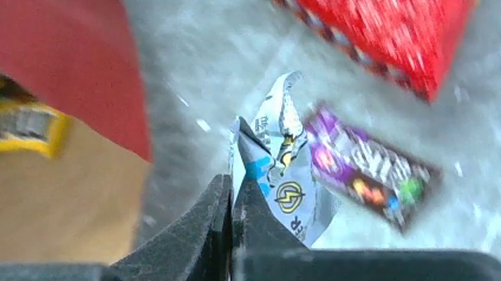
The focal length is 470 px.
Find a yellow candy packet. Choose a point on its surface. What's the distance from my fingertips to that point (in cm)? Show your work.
Where the fingertips would meet: at (245, 183), depth ≈ 14.9 cm
Yellow candy packet: at (13, 125), depth ≈ 38.9 cm
Forward = object depth - fingertip depth = 38.9 - 14.9 = 24.0 cm
Right of the fingertips ≈ -20.0 cm
Down from the fingertips ≈ -2.1 cm
Total distance = √(forward² + right² + down²) = √(24.0² + (-20.0)² + (-2.1)²) = 31.3 cm
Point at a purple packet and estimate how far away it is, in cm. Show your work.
Pixel: (378, 175)
Edge pixels: (346, 194), (379, 141)
Apparent size = √((379 - 346)² + (194 - 141)²) = 62 px
Actual size ≈ 5.1 cm
Depth = focal length · actual size / apparent size = 470 · 5.1 / 62 = 38.7 cm
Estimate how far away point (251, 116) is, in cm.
41.6
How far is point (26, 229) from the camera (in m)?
0.358
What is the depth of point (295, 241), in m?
0.093
